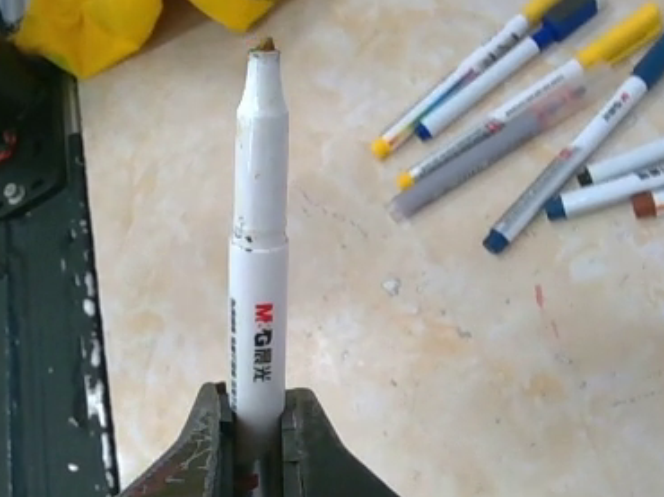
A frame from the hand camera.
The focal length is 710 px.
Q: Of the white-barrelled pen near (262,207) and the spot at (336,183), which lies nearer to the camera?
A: the white-barrelled pen near (262,207)
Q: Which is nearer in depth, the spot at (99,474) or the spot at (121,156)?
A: the spot at (99,474)
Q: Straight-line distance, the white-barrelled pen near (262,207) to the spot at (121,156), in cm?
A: around 37.6 centimeters
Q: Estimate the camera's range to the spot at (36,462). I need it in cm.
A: around 36.6 centimeters
